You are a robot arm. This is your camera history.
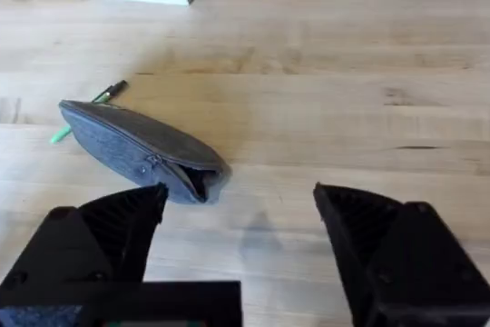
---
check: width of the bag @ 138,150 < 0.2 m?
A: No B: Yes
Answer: B
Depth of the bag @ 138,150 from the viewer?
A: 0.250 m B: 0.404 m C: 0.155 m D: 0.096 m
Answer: B
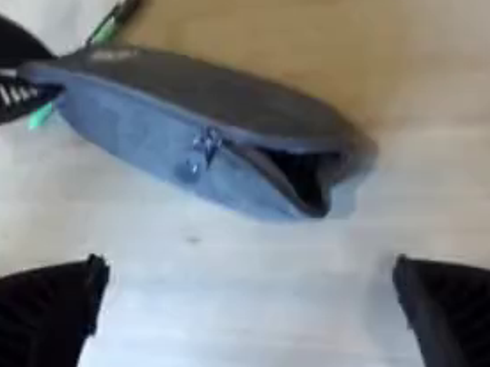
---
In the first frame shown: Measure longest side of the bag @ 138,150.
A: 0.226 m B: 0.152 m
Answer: A
